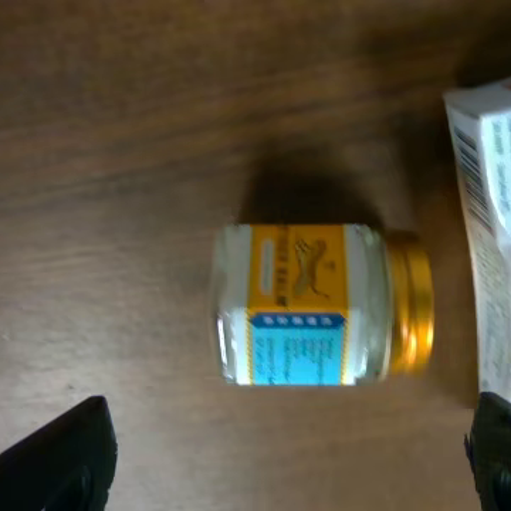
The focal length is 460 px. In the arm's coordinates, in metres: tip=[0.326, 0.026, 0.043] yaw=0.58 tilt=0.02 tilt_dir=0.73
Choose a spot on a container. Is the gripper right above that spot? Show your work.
Container: pixel (321, 291)
Where the gripper would land: (292, 370)
Gap right in the picture ≈ 0.007 m
Gap up in the picture ≈ 0.019 m
Picture right, in the arm's axes = (cos(yaw), sin(yaw)) = (cos(0.58), sin(0.58)) = (0.836, 0.548)
Picture up, in the arm's axes = (-sin(yaw), cos(yaw)) = (-0.548, 0.836)
Move = gap right · picture right + gap up · picture up = 0.007 · (0.836, 0.548) + 0.019 · (-0.548, 0.836) = (-0.005, 0.020) m
New position = tip + move = (0.326, 0.026) + (-0.005, 0.020) = (0.321, 0.046) m
Length of the move = √((-0.005)² + 0.020²) = 0.021 m
Lined up (within 0.02 m)? 0.021 ≥ 0.02, so no
